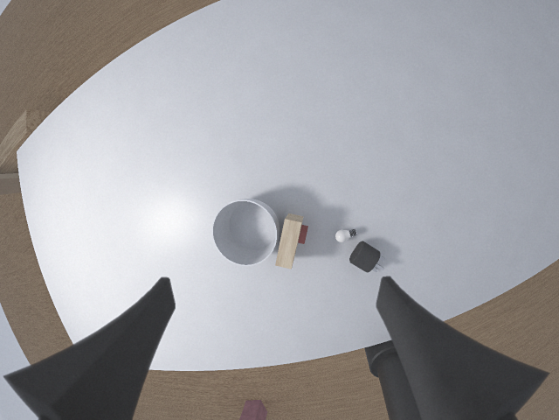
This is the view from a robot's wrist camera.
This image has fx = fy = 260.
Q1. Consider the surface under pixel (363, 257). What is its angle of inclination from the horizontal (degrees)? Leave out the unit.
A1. 1

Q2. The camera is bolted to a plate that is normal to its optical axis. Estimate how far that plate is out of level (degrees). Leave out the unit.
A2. 11

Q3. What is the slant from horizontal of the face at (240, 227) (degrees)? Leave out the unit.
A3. 0

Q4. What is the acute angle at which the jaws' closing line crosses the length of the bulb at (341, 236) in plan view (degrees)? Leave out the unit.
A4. 16

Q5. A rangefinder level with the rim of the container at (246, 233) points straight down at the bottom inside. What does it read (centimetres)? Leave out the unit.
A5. 6

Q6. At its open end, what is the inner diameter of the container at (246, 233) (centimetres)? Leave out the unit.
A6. 10

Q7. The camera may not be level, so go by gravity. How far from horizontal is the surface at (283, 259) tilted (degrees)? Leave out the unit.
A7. 0

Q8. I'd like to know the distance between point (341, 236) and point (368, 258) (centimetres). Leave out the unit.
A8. 5

